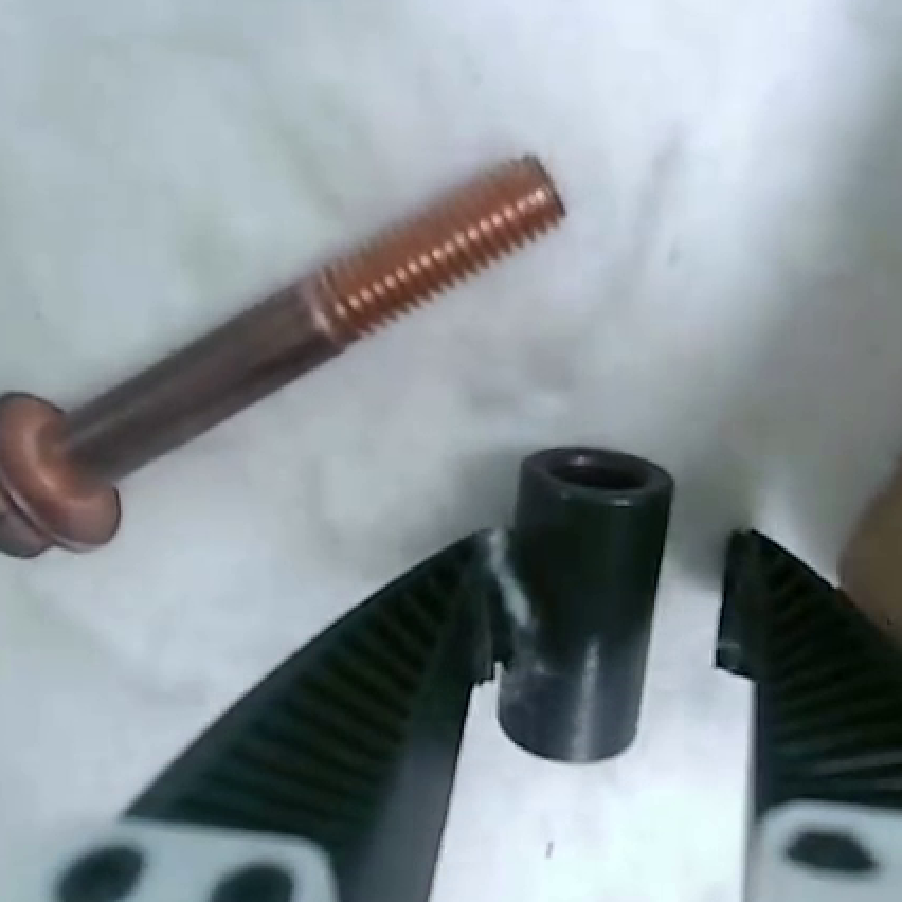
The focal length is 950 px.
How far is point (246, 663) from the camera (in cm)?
14.0
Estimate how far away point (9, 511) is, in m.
0.123
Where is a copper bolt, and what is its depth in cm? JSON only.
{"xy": [255, 358], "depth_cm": 12.1}
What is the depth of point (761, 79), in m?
0.118
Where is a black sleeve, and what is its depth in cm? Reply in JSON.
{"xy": [589, 600], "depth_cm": 12.0}
